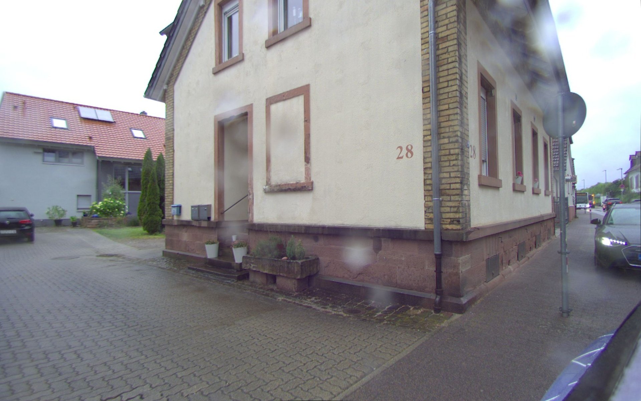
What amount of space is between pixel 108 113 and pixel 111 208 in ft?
39.4

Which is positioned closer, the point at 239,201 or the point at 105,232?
the point at 239,201

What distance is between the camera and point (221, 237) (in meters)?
8.78

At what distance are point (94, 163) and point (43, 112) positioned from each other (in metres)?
5.67

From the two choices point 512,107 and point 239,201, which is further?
point 239,201

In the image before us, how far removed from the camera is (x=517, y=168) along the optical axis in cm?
869

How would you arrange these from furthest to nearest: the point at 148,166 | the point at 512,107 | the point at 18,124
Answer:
the point at 18,124
the point at 148,166
the point at 512,107

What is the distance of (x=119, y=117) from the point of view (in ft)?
98.6

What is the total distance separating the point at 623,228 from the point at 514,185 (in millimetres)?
2077

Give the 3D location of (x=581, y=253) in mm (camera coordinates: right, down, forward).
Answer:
(7538, 1544, 9418)

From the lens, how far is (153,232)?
56.4ft

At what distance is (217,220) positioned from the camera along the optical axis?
869 centimetres

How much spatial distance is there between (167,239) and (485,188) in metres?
9.19

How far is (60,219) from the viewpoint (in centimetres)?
2279

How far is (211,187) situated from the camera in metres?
8.99

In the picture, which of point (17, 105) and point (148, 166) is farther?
point (17, 105)

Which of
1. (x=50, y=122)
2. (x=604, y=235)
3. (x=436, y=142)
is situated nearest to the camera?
(x=436, y=142)

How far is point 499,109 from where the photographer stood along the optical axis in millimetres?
6711

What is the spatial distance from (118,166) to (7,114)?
27.6ft

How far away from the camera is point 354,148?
5939mm

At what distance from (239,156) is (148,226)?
1033 cm

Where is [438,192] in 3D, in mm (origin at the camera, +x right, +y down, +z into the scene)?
(1731, -51, 4687)

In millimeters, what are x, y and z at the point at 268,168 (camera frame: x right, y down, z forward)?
(-1077, -601, 7435)
